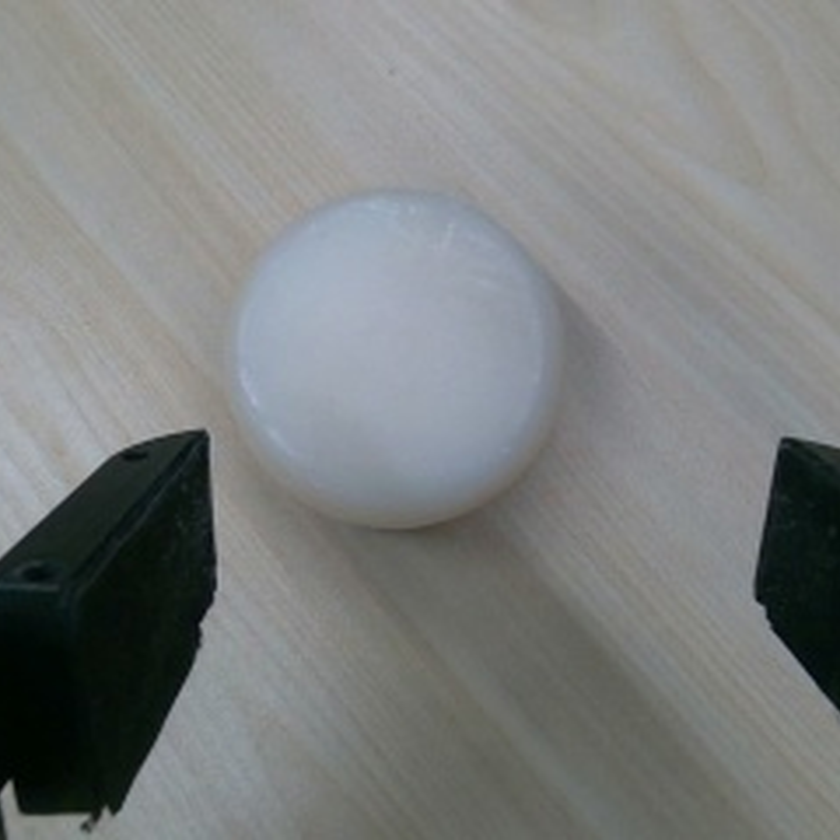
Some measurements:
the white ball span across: 2.4 inches
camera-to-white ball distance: 5.5 inches
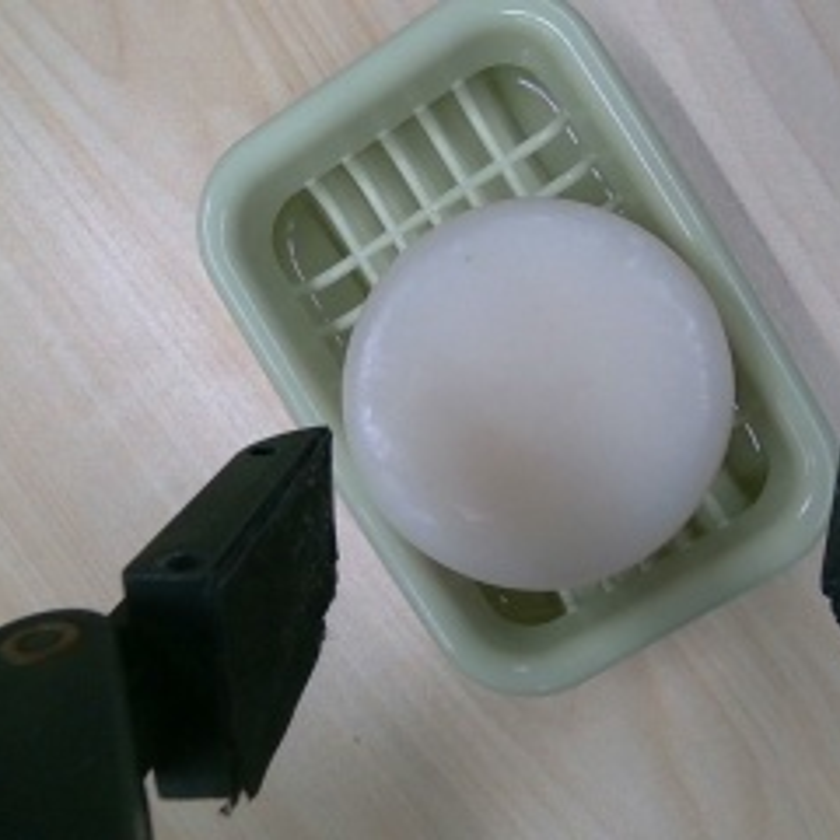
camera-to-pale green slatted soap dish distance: 6.1 inches
